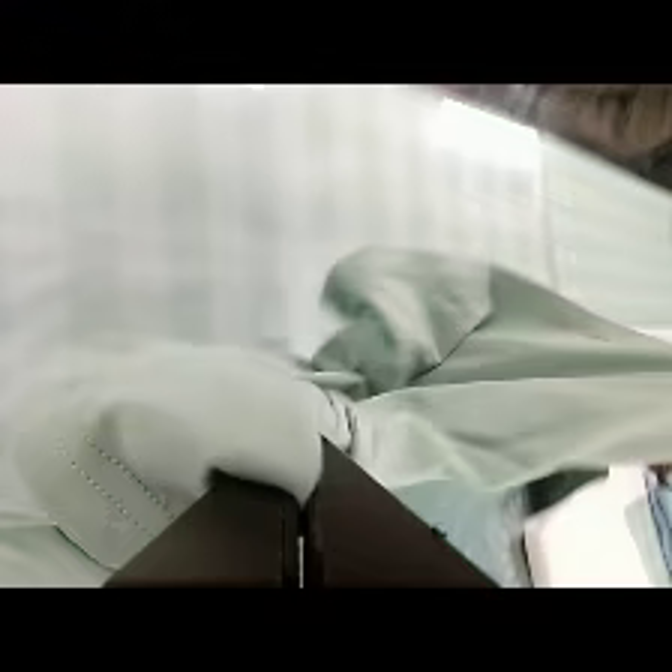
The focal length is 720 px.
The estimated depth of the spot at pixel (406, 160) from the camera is 73.8 cm.
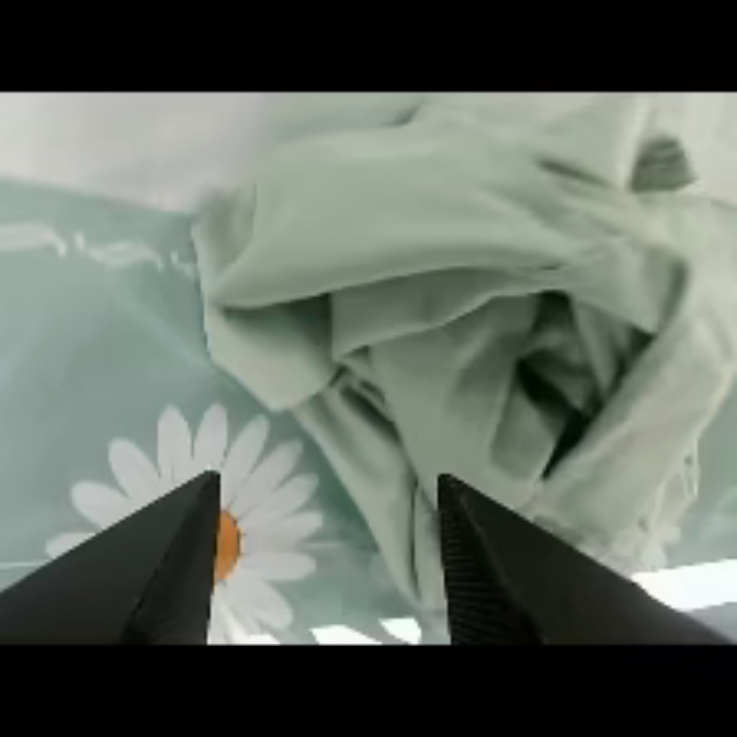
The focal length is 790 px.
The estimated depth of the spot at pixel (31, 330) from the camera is 26.2 cm.
